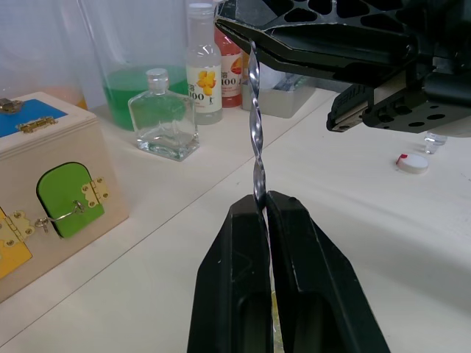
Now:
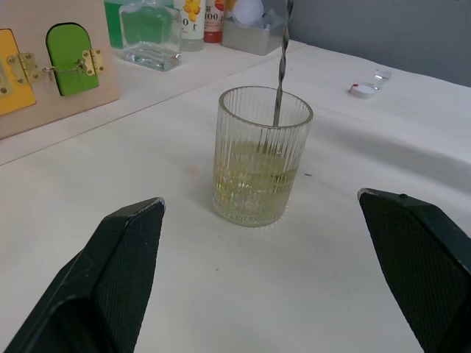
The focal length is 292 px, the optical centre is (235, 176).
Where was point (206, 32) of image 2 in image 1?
[224, 98]
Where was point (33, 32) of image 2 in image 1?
[21, 188]
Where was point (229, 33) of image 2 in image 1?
[250, 96]
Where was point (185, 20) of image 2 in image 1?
[200, 95]
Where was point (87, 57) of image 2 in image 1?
[88, 190]
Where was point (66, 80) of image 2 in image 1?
[65, 223]
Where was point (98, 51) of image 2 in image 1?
[100, 180]
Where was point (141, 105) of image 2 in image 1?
[155, 222]
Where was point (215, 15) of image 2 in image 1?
[232, 80]
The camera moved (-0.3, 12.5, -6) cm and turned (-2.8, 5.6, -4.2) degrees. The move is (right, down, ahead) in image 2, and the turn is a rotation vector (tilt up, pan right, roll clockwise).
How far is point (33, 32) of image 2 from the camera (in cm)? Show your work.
Same point in image 1: (21, 188)
Lens distortion: small
With the camera's turn undone = (21, 188) rotated by (2.8, -5.6, 4.2) degrees = (-26, 156)
Parallax in y = 156 - 32 = 124 px
Pixels from centre = 156 - 176 = -20 px
Depth = (focal length · move down - pixels from centre · move ahead) / parallax = (292 · 12.5 - (-20) · (-6)) / 124 = (3650 - 120) / 124 = 3530 / 124 = 28.5 cm
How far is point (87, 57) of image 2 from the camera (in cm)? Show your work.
Same point in image 1: (88, 190)
Lens distortion: small
With the camera's turn undone = (88, 190) rotated by (2.8, -5.6, 4.2) degrees = (50, 164)
Parallax in y = 164 - 57 = 107 px
Pixels from centre = 164 - 176 = -12 px
Depth = (focal length · move down - pixels from centre · move ahead) / parallax = (292 · 12.5 - (-12) · (-6)) / 107 = (3650 - 72) / 107 = 3578 / 107 = 33.4 cm
